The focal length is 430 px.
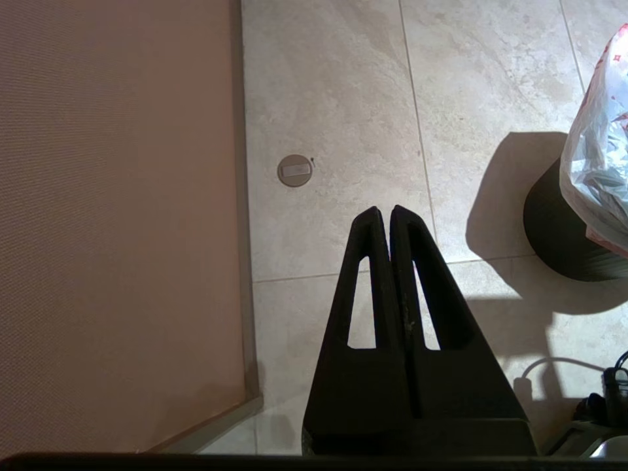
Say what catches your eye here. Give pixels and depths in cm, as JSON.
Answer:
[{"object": "black bin", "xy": [557, 235], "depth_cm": 58.3}]

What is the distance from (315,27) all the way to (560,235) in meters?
0.582

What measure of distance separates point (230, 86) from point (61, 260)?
48.1cm

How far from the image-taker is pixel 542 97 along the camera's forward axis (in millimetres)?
739

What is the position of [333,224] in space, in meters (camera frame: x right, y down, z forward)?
(0.031, -0.018, 0.701)

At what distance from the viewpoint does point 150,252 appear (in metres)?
0.393

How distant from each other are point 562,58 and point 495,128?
20.9 centimetres

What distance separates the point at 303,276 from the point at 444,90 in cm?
42.5

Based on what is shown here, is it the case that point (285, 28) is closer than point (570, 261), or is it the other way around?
point (570, 261)

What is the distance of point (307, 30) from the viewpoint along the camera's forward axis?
813 mm

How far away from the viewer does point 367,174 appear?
0.722m

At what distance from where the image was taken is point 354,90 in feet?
2.523

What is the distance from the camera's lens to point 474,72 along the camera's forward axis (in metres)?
0.766

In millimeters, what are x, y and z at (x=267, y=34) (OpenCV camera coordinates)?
(-89, -383, 813)

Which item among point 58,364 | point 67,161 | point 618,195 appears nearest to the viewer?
point 58,364

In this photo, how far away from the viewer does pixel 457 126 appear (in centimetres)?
73.5

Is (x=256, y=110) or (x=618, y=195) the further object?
(x=256, y=110)

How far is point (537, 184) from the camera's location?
0.669 m
